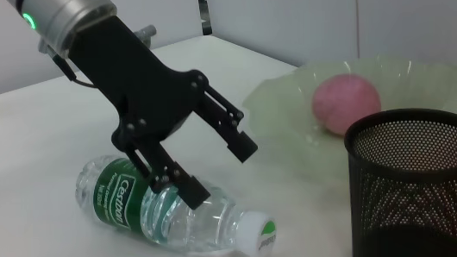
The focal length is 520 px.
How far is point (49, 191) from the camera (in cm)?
54.8
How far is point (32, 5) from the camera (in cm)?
36.9
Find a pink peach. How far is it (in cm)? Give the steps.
Pixel: (346, 103)
Opposite edges: (317, 119), (371, 83)
Span in the image = √((371 − 317)² + (119 − 83)²) = 65 px
Real span ≈ 6.3 cm
Distance = focal length × real span ÷ span in the image = 520 × 6.3 ÷ 65 = 50.4 cm
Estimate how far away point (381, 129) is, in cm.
35.7
